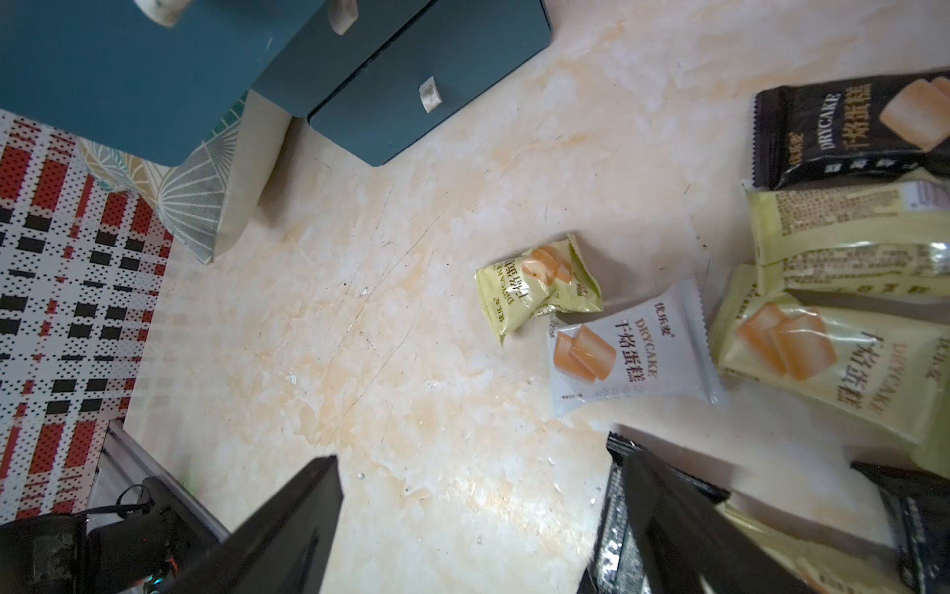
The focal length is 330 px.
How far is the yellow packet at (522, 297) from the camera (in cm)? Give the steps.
Actual span ≈ 6.9 cm
Endpoints: (484, 313), (587, 271)
Span in the image = √((587 - 484)² + (313 - 271)²) = 111 px
Distance from the camera = focal length × actual span / span in the image = 330 × 6.9 / 111 = 20.5 cm
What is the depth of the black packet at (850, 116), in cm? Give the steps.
Actual span ≈ 4.2 cm
Endpoints: (848, 79), (855, 175)
Span in the image = √((855 - 848)² + (175 - 79)²) = 96 px
Distance from the camera = focal length × actual span / span in the image = 330 × 4.2 / 96 = 14.4 cm
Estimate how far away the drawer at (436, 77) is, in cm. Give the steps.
Actual span ≈ 6.9 cm
Endpoints: (403, 32), (459, 108)
Span in the image = √((459 - 403)² + (108 - 32)²) = 94 px
Distance from the camera = focal length × actual span / span in the image = 330 × 6.9 / 94 = 24.2 cm
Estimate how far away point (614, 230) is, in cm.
20.4
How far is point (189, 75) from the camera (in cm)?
13.3
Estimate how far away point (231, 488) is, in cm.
35.2
